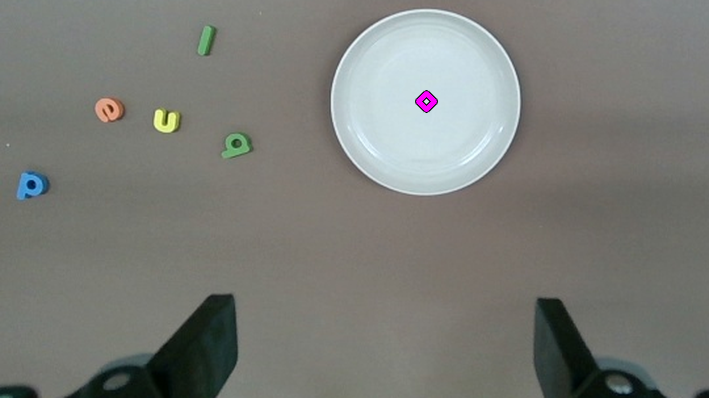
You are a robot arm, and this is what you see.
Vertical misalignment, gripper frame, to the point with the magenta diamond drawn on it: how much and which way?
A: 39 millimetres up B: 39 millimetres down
A: 39 millimetres up
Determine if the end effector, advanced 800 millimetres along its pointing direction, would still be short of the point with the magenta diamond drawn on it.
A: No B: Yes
A: No
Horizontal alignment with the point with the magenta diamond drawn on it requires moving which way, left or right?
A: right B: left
A: right
